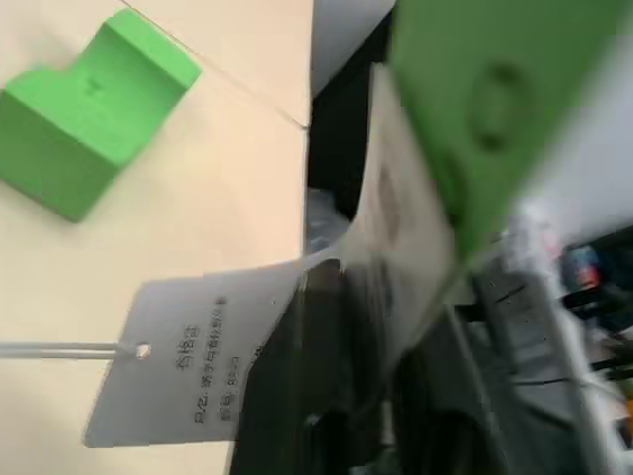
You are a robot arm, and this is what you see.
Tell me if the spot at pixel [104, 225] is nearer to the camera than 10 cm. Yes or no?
No.
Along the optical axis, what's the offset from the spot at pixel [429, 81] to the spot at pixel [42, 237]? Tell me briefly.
My estimate is 15.2 cm.
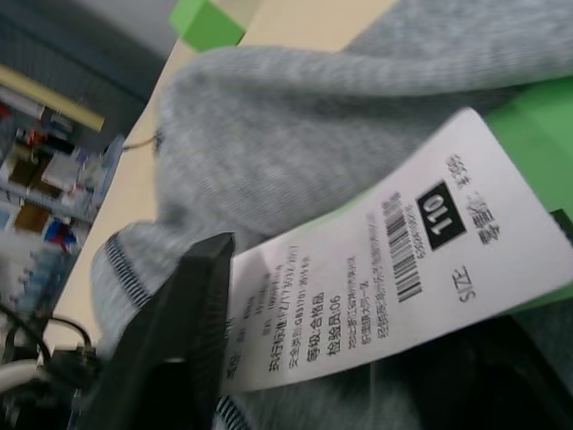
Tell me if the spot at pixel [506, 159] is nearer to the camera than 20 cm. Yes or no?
Yes.
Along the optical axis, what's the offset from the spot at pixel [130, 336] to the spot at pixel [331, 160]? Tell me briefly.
My estimate is 5.2 cm.
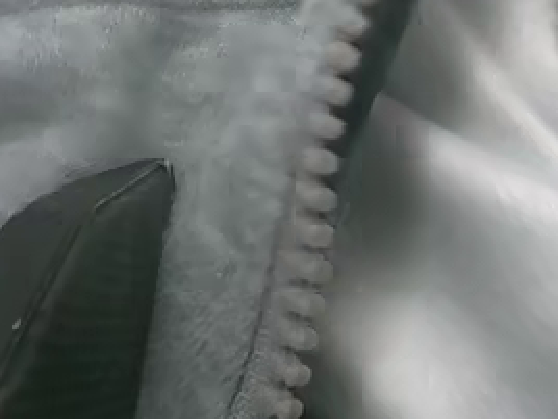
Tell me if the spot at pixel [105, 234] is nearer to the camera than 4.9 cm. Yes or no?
No.
